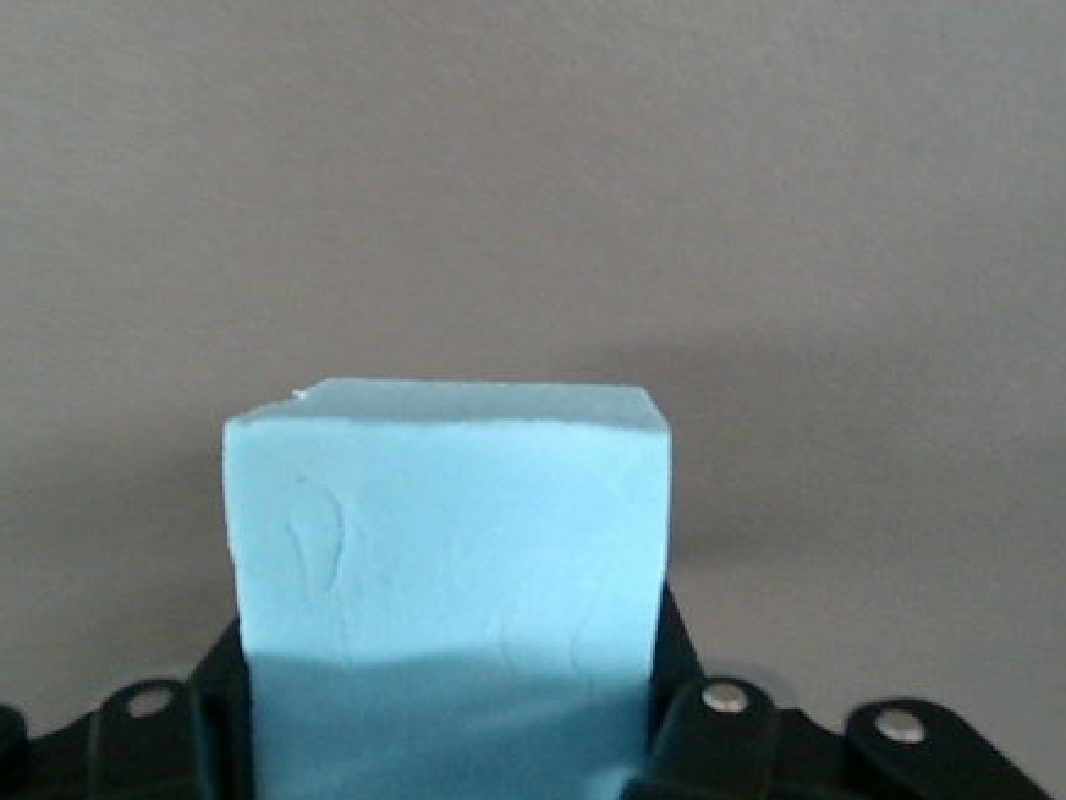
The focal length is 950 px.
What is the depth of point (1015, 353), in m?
0.25
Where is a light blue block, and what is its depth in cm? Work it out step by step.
Position in the image: (448, 544)
Endpoints: (243, 627), (654, 627)
Size in the image = 654 - 243 = 411 px
Real size ~ 5.2 cm
Depth = focal length * real size / size in the image = 950 * 5.2 / 411 = 12.0 cm
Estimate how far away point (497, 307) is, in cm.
25.0
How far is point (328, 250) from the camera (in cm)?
24.7
